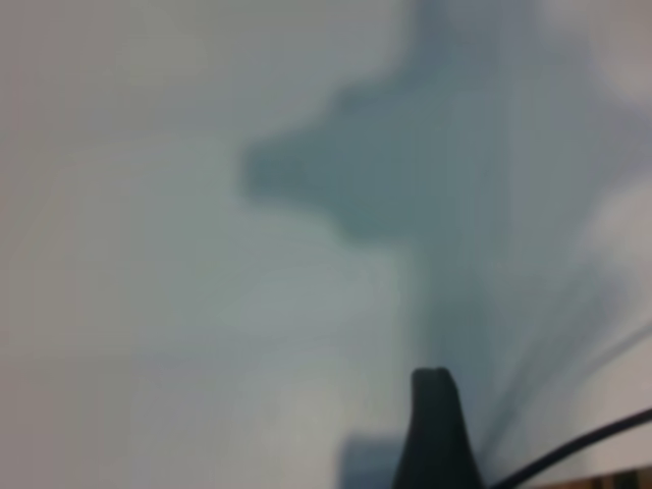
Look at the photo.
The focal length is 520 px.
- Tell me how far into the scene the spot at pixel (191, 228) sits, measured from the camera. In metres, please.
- 0.15 m
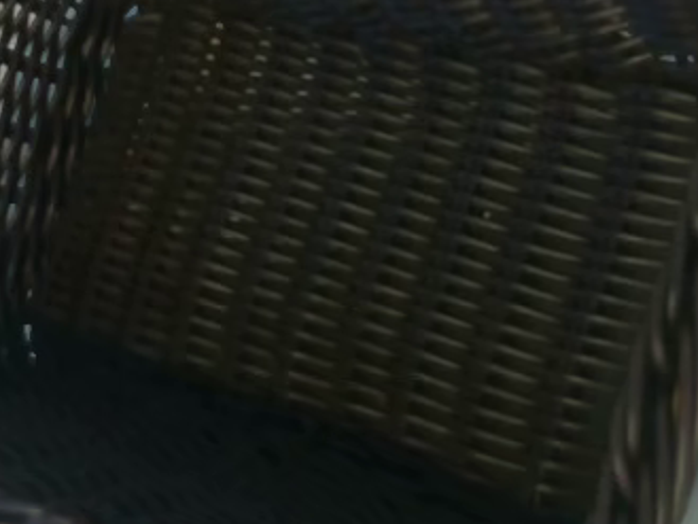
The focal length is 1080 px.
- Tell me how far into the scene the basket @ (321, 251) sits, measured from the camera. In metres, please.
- 0.22 m
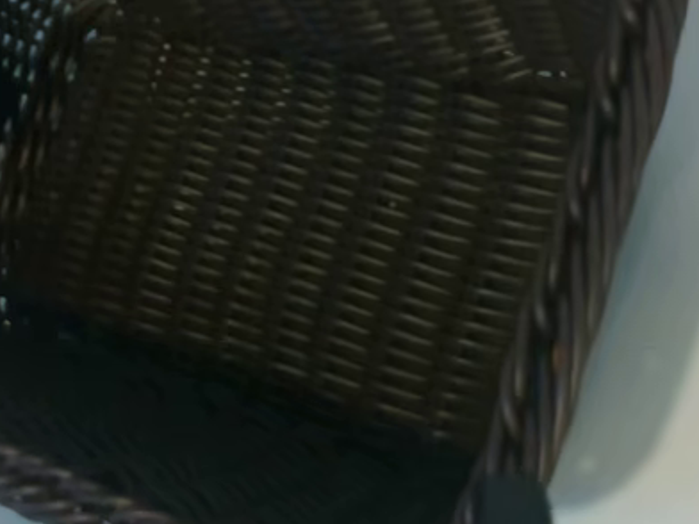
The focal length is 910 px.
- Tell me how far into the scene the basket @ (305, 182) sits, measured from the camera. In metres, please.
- 0.21 m
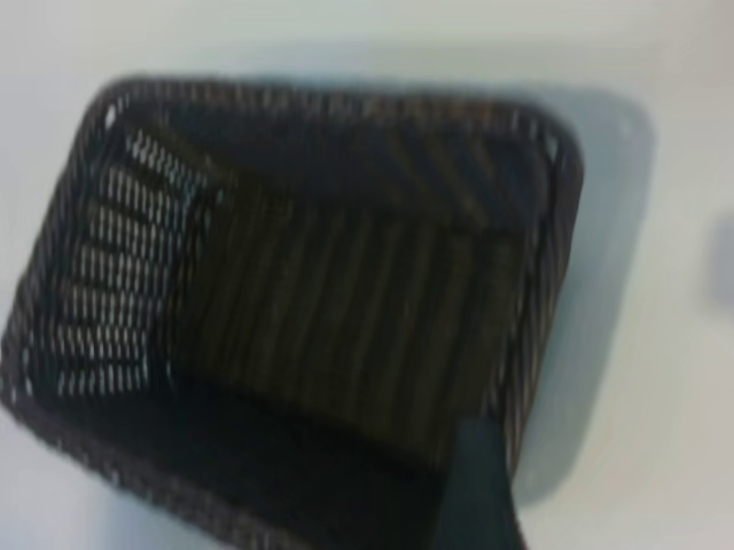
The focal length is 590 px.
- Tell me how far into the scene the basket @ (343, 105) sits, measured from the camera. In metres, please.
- 0.17 m
